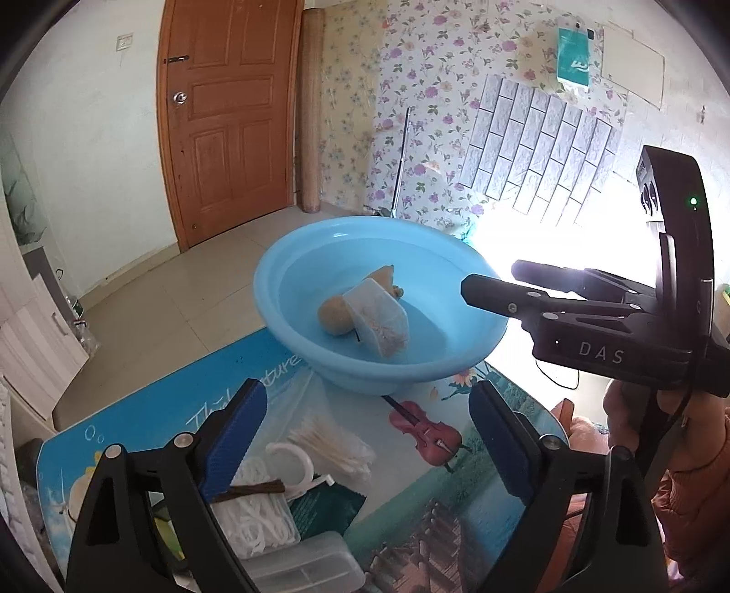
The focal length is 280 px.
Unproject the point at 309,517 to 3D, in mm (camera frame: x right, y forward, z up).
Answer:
(-44, 165, -160)

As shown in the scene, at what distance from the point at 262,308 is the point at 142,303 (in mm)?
1297

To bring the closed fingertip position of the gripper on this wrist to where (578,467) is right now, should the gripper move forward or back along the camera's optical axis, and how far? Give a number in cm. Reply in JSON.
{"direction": "back", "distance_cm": 8.0}

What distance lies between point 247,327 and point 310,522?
38.40 inches

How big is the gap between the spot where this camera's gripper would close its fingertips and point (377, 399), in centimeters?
14.6

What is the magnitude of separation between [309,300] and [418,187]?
1251 millimetres

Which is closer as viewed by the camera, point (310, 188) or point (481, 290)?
point (481, 290)

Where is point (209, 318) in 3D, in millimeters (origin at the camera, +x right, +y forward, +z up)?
(-657, 1038, -54)

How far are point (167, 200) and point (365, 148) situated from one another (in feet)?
3.734

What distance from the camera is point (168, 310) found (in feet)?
3.389

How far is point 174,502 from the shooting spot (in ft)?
0.134

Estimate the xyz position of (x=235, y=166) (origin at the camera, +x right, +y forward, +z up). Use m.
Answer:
(-0.771, 1.369, 0.814)

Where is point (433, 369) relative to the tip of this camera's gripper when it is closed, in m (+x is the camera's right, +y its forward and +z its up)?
(0.045, 0.051, -0.008)

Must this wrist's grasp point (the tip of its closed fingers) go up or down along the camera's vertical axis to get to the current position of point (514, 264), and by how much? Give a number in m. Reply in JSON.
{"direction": "up", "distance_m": 0.068}

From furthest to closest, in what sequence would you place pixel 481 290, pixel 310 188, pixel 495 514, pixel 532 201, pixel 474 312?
pixel 310 188, pixel 532 201, pixel 474 312, pixel 495 514, pixel 481 290

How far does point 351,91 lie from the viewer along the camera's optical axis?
4.098 feet

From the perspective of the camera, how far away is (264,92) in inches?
47.75

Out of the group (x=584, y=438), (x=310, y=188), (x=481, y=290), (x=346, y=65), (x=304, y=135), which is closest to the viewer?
(x=481, y=290)

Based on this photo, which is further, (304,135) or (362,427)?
(304,135)

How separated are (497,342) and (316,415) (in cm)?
16.2

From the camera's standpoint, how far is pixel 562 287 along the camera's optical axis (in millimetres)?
171

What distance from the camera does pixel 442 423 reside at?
0.248m

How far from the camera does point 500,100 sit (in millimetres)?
860

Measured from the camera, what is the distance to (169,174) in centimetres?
107.0

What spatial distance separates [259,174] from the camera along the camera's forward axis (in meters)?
1.541

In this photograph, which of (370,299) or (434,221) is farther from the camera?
(434,221)

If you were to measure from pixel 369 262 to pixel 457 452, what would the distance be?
0.836ft
